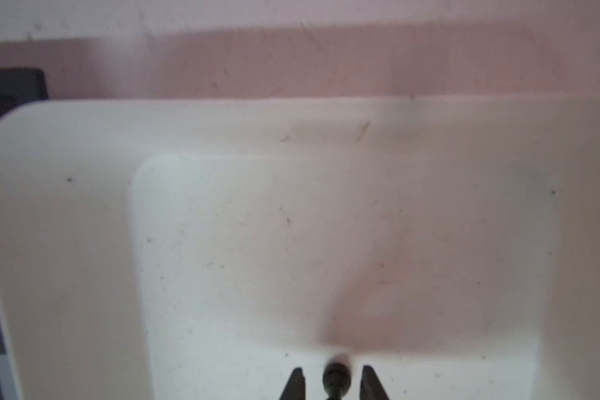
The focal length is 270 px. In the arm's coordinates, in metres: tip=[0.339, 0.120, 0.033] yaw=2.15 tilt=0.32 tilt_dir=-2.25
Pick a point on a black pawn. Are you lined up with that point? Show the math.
Black pawn: at (334, 388)
Spot straight below the gripper: (331, 349)
Gap right in the image ≈ 0.003 m
Gap up in the image ≈ -0.008 m
Image right, in the arm's axes = (cos(yaw), sin(yaw)) = (cos(2.15), sin(2.15)) = (-0.547, 0.837)
Image up, in the arm's axes = (-sin(yaw), cos(yaw)) = (-0.837, -0.547)
Move = gap right × image right + gap up × image up = 0.003 × (-0.547, 0.837) + (-0.008) × (-0.837, -0.547) = (0.005, 0.007) m
Target = tip + move = (0.339, 0.120) + (0.005, 0.007) = (0.344, 0.127) m
Length of the move = √(0.005² + 0.007²) = 0.009 m
Lined up (within 0.02 m)? 0.009 < 0.02, so yes
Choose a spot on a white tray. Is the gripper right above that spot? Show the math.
White tray: at (67, 240)
Spot straight below the gripper: (331, 349)
Gap right in the image ≈ -0.086 m
Gap up in the image ≈ 0.048 m
Image right, in the arm's axes = (cos(yaw), sin(yaw)) = (cos(2.15), sin(2.15)) = (-0.547, 0.837)
Image up, in the arm's axes = (-sin(yaw), cos(yaw)) = (-0.837, -0.547)
Move = gap right × image right + gap up × image up = -0.086 × (-0.547, 0.837) + 0.048 × (-0.837, -0.547) = (0.007, -0.098) m
Target = tip + move = (0.339, 0.120) + (0.007, -0.098) = (0.346, 0.022) m
Length of the move = √(0.007² + (-0.098)²) = 0.098 m
Lined up (within 0.02 m)? 0.098 ≥ 0.02, so no
